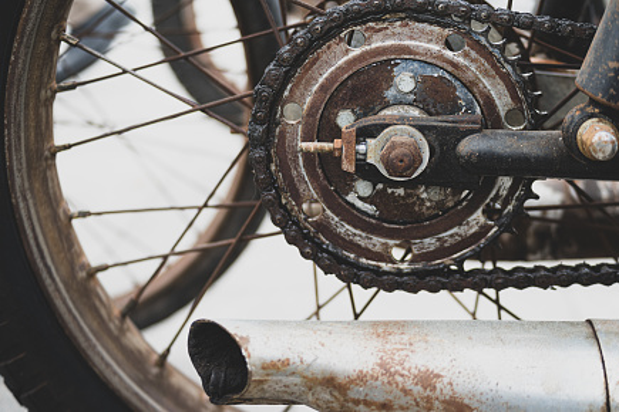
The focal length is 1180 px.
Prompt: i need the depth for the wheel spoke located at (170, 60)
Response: It's roughly 80.2 cm from the lens.

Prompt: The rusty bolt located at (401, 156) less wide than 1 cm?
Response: Nope.

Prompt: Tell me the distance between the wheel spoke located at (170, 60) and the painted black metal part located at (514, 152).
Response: Somewhere around 24.9 cm.

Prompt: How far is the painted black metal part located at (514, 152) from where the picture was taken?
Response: Maybe 70.9 cm.

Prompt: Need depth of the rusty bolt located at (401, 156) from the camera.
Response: The depth is 71.1 cm.

